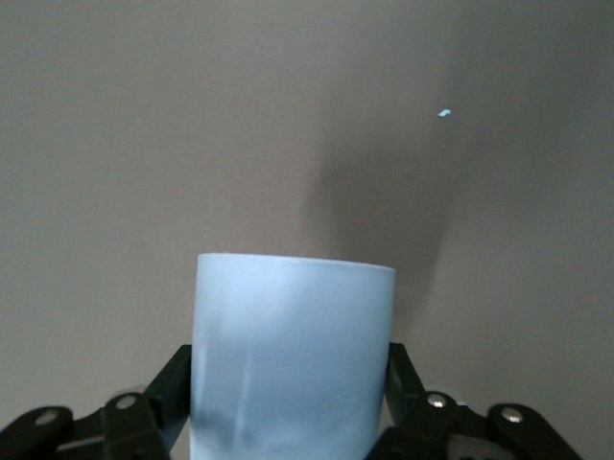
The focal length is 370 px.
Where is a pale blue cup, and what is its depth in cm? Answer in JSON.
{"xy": [293, 331], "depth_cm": 11.3}
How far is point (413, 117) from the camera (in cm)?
24.5
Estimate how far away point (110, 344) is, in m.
0.277
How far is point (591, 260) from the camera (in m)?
0.252
